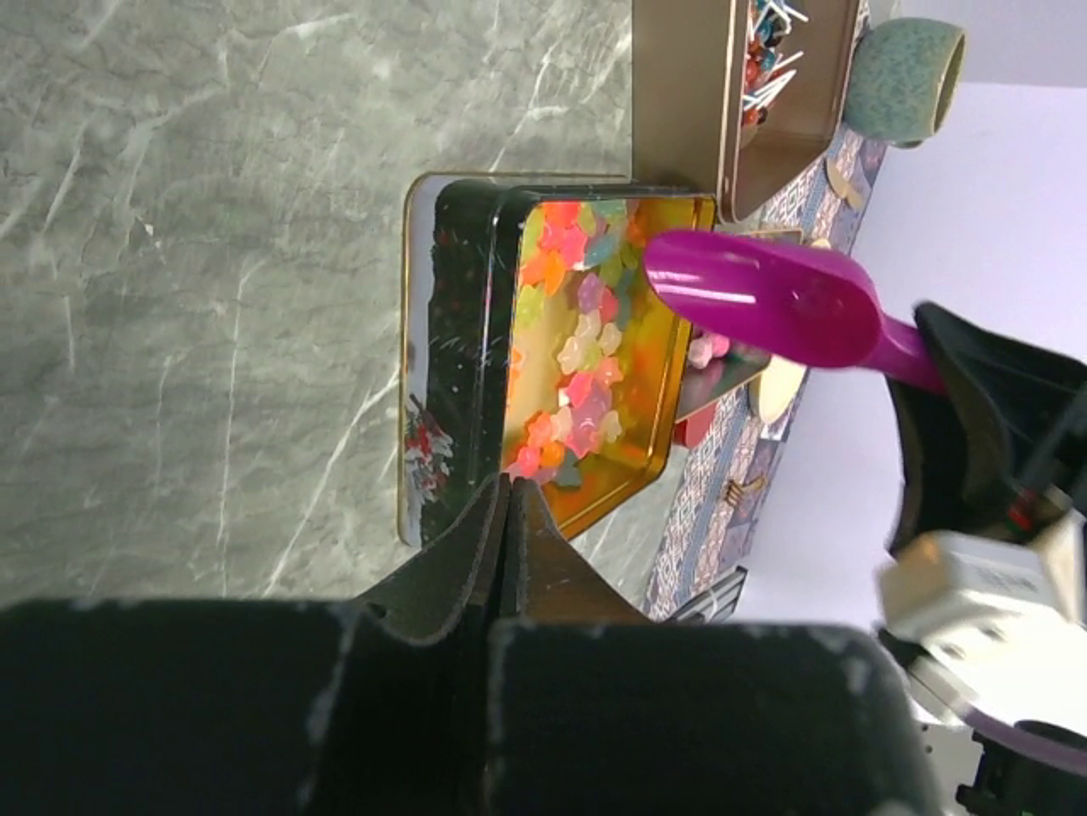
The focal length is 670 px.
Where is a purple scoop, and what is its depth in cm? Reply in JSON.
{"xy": [802, 305], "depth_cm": 32.3}
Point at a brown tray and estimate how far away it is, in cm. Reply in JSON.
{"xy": [688, 41], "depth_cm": 31.8}
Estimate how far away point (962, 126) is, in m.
0.836
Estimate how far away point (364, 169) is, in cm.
23.1
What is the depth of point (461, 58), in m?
0.250
